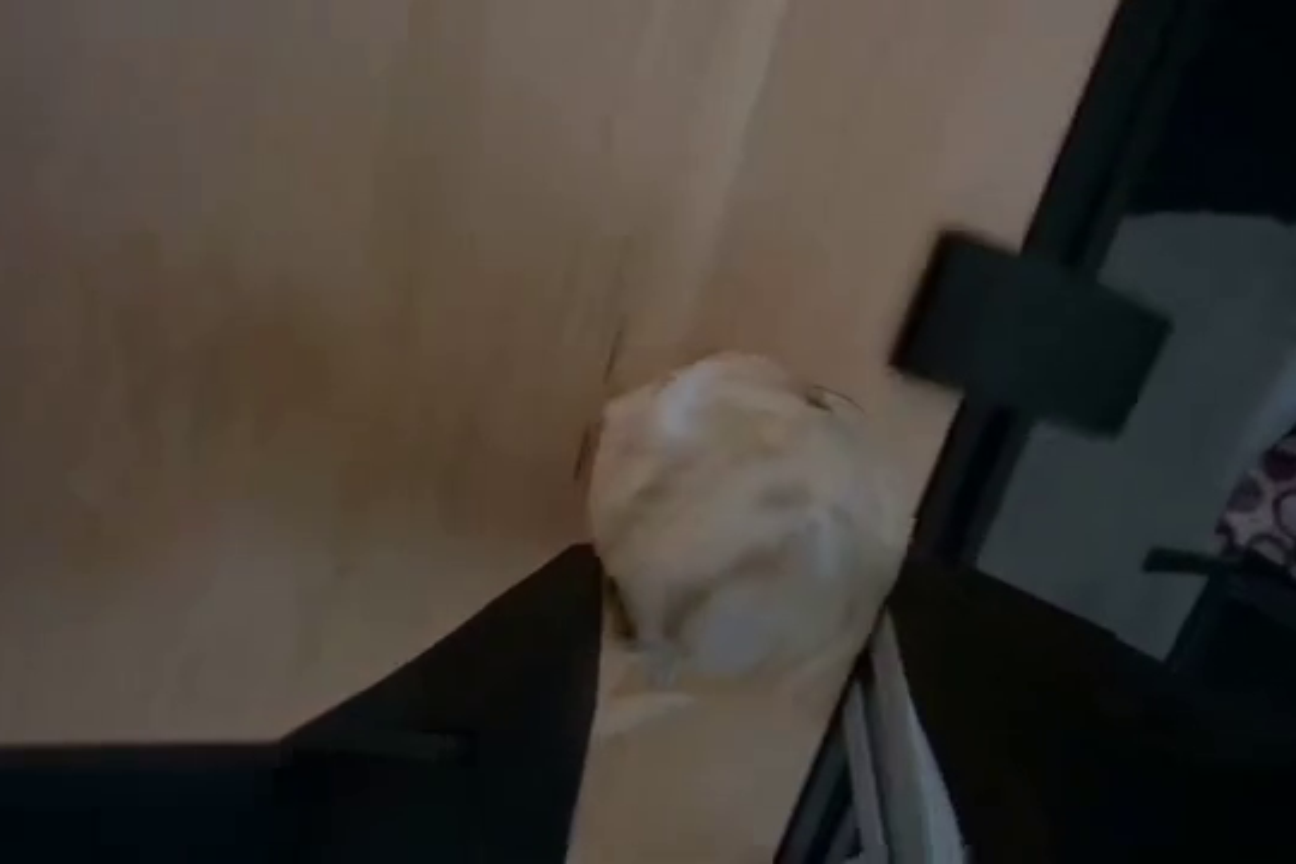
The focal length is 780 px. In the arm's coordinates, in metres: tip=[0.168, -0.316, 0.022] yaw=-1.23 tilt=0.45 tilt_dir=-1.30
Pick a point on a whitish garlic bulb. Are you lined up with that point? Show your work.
Whitish garlic bulb: pixel (735, 519)
Where the gripper would land: (754, 576)
Error right in the picture ≈ -0.007 m
Error up in the picture ≈ 0.014 m
Picture right, in the arm's axes = (cos(yaw), sin(yaw)) = (cos(-1.23), sin(-1.23)) = (0.334, -0.942)
Picture up, in the arm's axes = (-sin(yaw), cos(yaw)) = (0.942, 0.334)
Move = error right * picture right + error up * picture up = -0.007 * (0.334, -0.942) + 0.014 * (0.942, 0.334) = (0.011, 0.011) m
New position = tip + move = (0.168, -0.316) + (0.011, 0.011) = (0.179, -0.305) m
Distance to move = sqrt(0.011^2 + 0.011^2) = 0.016 m
Lined up (within 0.02 m)? 0.016 < 0.02, so yes
